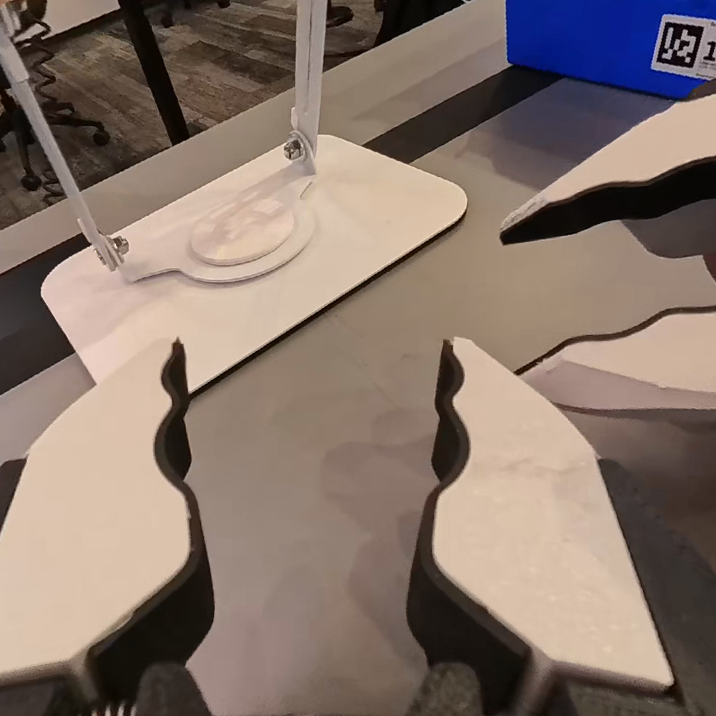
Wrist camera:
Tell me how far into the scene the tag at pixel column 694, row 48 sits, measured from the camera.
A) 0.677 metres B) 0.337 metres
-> B
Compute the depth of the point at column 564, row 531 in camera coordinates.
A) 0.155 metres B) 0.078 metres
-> B
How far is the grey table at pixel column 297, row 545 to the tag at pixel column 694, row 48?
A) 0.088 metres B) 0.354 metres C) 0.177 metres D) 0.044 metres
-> B
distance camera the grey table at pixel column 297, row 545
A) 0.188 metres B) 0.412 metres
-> A
